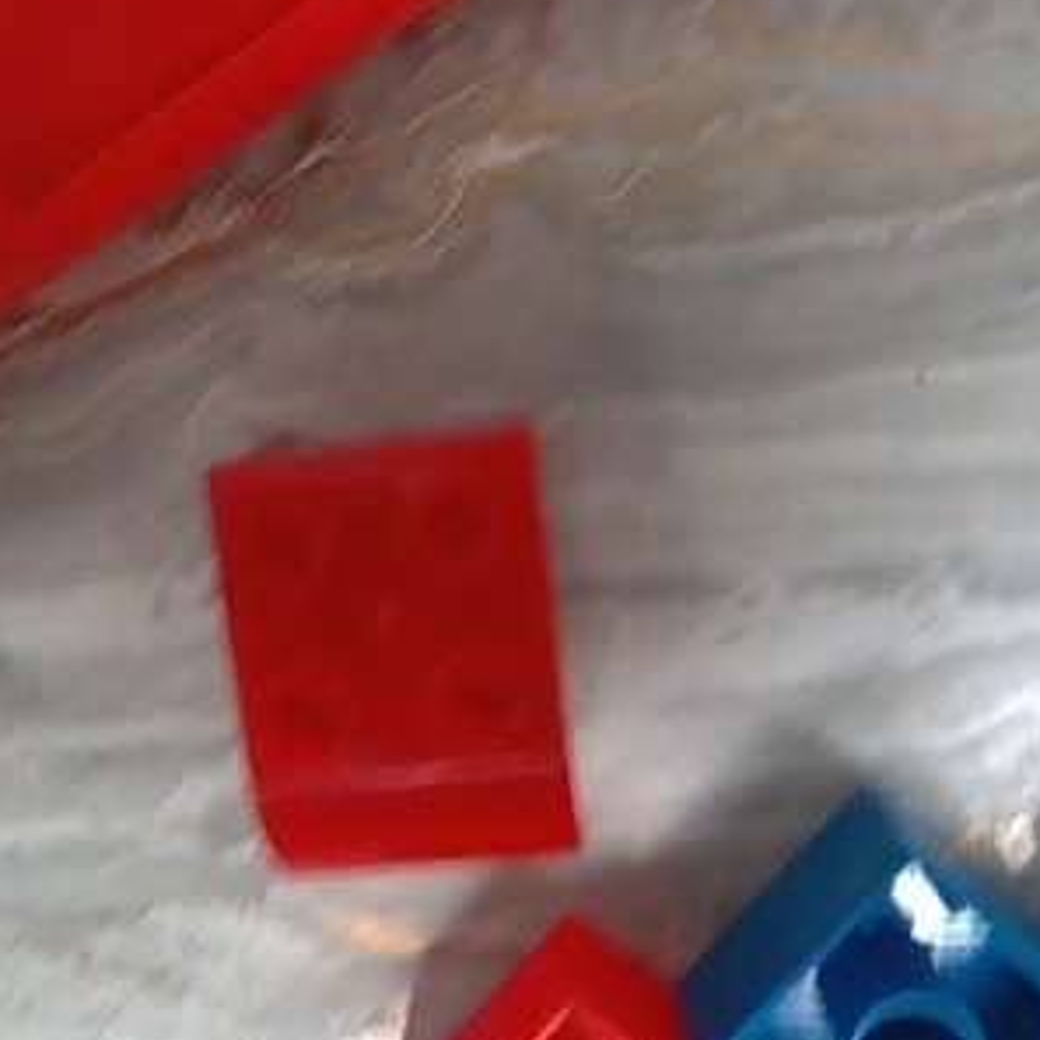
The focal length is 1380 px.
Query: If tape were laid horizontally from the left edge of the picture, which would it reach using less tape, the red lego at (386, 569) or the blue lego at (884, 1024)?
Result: the red lego
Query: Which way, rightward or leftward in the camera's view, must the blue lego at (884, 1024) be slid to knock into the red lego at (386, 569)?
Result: leftward
